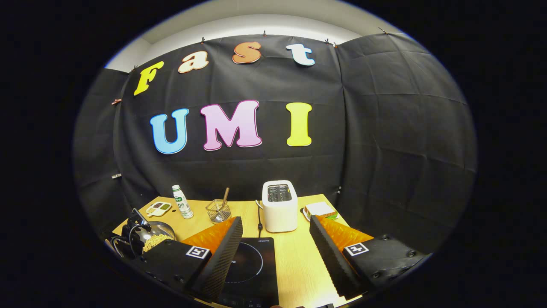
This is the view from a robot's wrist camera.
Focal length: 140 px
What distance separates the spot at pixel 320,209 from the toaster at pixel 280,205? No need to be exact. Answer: 8 inches.
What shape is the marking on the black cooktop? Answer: The marking on the cooktop is a circle.
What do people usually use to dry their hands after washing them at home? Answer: A towel
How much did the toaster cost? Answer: Can't tell from the photo
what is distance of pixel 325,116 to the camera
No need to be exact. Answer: 32 inches.
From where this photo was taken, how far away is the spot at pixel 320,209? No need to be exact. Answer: 19 inches.
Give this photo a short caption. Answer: Gripper facing a tabletop kitchen setup
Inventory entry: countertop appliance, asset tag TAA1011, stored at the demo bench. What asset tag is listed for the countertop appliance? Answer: The asset tag listed is TAA1011.
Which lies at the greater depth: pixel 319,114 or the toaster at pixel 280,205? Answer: Pixel 319,114.
